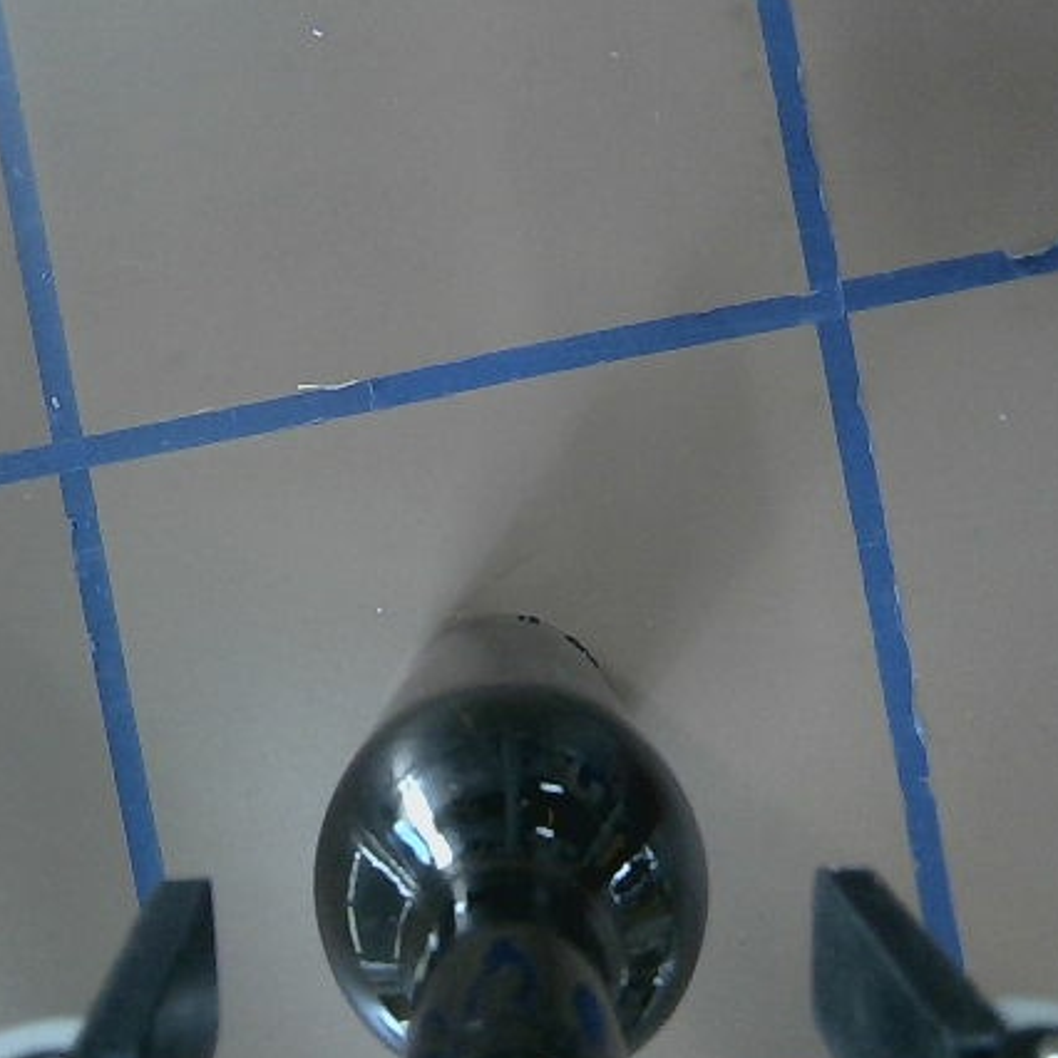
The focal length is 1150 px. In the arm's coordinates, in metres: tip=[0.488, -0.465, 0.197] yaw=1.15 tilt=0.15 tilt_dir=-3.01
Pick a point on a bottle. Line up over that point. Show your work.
Bottle: pixel (507, 850)
Going straight down, the gripper lands at: (509, 913)
Gap right in the picture ≈ 0.001 m
Gap up in the picture ≈ 0.001 m
Picture right, in the arm's axes = (cos(yaw), sin(yaw)) = (cos(1.15), sin(1.15)) = (0.408, 0.913)
Picture up, in the arm's axes = (-sin(yaw), cos(yaw)) = (-0.913, 0.408)
Move = gap right * picture right + gap up * picture up = 0.001 * (0.408, 0.913) + 0.001 * (-0.913, 0.408) = (-0.001, 0.001) m
Target = tip + move = (0.488, -0.465) + (-0.001, 0.001) = (0.487, -0.464) m
Distance to move = sqrt((-0.001)^2 + 0.001^2) = 0.001 m
Lined up before the move (within 0.02 m)? 0.001 < 0.02, so yes
